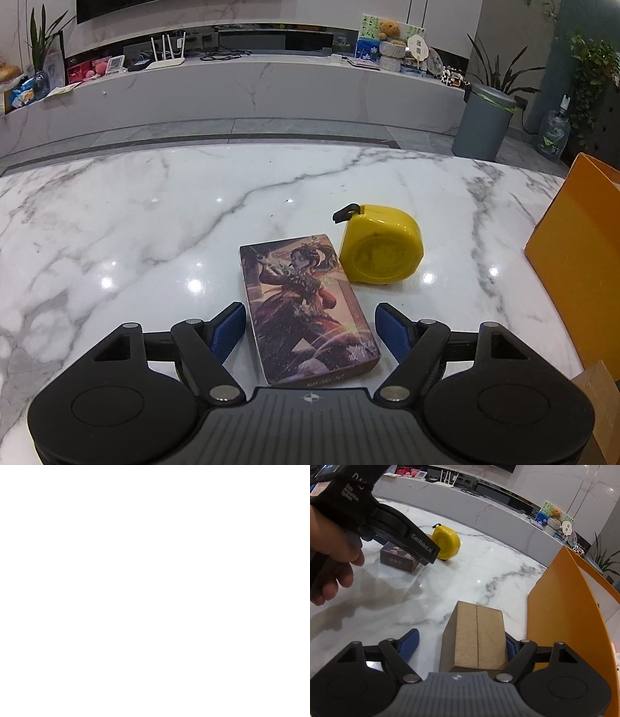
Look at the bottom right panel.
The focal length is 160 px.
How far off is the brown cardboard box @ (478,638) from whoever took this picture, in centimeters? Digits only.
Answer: 12
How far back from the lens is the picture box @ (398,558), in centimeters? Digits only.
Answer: 21
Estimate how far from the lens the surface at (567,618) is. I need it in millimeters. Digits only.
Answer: 137
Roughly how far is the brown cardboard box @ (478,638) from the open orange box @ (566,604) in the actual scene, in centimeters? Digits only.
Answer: 11
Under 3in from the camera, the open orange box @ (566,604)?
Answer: no
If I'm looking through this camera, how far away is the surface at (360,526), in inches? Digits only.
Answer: 4
